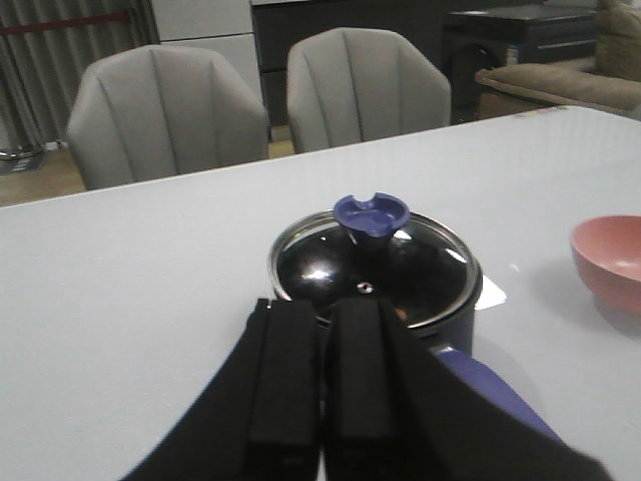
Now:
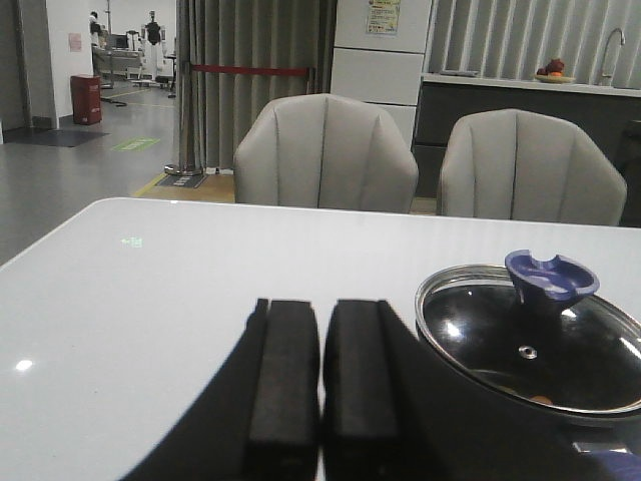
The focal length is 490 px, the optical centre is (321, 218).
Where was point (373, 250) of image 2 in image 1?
[234, 208]
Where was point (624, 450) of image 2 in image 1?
[450, 348]
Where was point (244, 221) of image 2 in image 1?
[95, 212]
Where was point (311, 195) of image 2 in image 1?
[167, 158]
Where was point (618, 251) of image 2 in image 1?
[446, 150]
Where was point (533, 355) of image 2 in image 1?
[370, 288]
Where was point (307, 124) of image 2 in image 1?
[139, 84]
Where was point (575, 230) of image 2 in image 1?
[410, 139]
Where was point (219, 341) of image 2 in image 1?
[97, 349]
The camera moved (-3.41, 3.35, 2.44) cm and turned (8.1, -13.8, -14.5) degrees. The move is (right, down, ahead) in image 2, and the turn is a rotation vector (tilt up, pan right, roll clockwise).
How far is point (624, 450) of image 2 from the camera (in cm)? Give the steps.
Same point in image 1: (450, 348)
Lens distortion: small
Without the rotation = (450, 348) rotated by (-8.1, 13.8, 14.5) degrees = (544, 491)
Parallax in x = 544 - 624 = -80 px
Pixels from centre = 544 - 321 = 223 px
Depth = (focal length × move right - pixels from centre × move ahead) / parallax = (490 × (-3.41) - 223 × 2.44) / (-80) = (-1670.9 - 544.12) / (-80) = -2215.02 / (-80) = 27.7 cm
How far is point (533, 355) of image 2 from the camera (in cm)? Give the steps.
Same point in image 1: (370, 288)
Lens distortion: small
Without the rotation = (370, 288) rotated by (-8.1, 13.8, 14.5) degrees = (467, 393)
Parallax in x = 467 - 533 = -66 px
Pixels from centre = 467 - 321 = 146 px
Depth = (focal length × move right - pixels from centre × move ahead) / parallax = (490 × (-3.41) - 146 × 2.44) / (-66) = (-1670.9 - 356.24) / (-66) = -2027.14 / (-66) = 30.7 cm
